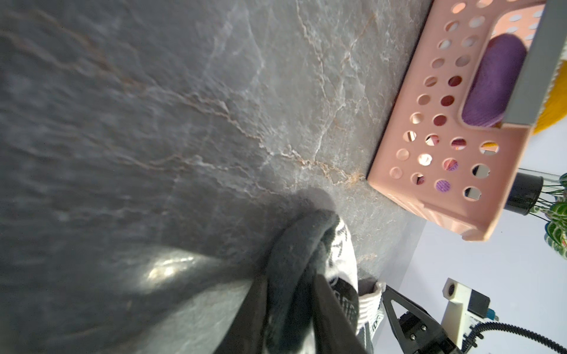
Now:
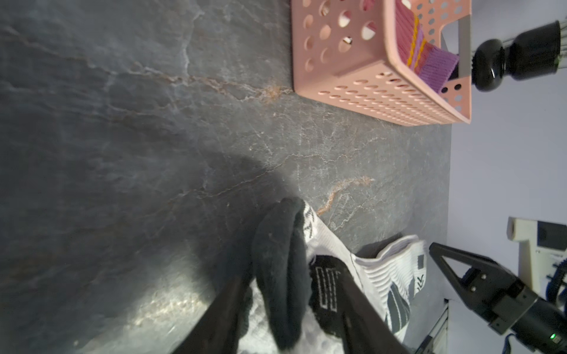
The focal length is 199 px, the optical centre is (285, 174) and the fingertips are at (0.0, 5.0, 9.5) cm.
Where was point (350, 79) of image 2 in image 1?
[432, 212]
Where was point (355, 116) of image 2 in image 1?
[388, 201]
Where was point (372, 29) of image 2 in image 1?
[476, 196]
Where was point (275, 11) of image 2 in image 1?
[383, 108]
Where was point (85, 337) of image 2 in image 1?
out of view
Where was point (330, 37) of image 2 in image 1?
[428, 167]
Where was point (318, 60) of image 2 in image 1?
[407, 177]
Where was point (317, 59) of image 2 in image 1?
[407, 175]
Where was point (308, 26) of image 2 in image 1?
[408, 140]
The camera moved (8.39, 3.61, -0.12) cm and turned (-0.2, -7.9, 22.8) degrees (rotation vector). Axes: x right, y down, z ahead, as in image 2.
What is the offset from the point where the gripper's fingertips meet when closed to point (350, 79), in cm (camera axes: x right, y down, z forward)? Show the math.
Match in image 1: (432, 212)
Lens distortion: small
Without the rotation = (432, 212) rotated by (0.2, 7.9, -22.8) degrees = (483, 143)
Disparity in x = 483 − 350 = 133 px
Pixels from centre = 483 − 285 = 198 px
Depth = (focal length × move right − pixels from centre × move ahead) / disparity = (199 × 8.39 − 198 × (-0.12)) / 133 = (1669.61 − (-23.76)) / 133 = 1693.37 / 133 = 12.7 cm
Right of the camera ≈ 4.1 cm
Down from the camera ≈ -5.7 cm
From the fingertips = (right, down, depth) − fingertips = (4.1, -5.7, 12.7) − (0.0, 5.0, 9.5) = (4.1, -10.7, 3.2) cm
Would closing now pinch that exact spot? no
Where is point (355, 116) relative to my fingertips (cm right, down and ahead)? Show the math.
Match in image 1: (388, 201)
Lens distortion: small
Without the rotation = (388, 201) rotated by (0.2, 7.9, -22.8) degrees = (428, 151)
Disparity in x = 428 − 355 = 73 px
Pixels from centre = 428 − 285 = 143 px
Depth = (focal length × move right − pixels from centre × move ahead) / disparity = (199 × 8.39 − 143 × (-0.12)) / 73 = (1669.61 − (-17.16)) / 73 = 1686.77 / 73 = 23.1 cm
Right of the camera ≈ 8.1 cm
Down from the camera ≈ -6.3 cm
From the fingertips = (right, down, depth) − fingertips = (8.1, -6.3, 23.1) − (0.0, 5.0, 9.5) = (8.1, -11.3, 13.6) cm
Would closing now pinch that exact spot? no
